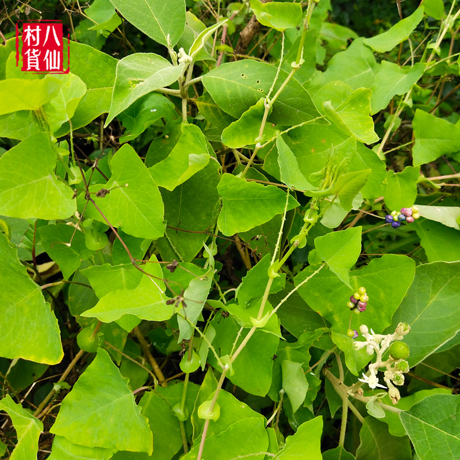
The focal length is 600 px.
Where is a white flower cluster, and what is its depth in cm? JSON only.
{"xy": [387, 364], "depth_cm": 35.0}
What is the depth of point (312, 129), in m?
0.39
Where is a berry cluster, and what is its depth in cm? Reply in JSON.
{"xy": [357, 307], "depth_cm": 38.2}
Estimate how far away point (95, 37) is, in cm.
48.5
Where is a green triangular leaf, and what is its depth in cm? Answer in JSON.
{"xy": [103, 410], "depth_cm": 35.2}
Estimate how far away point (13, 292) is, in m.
0.36
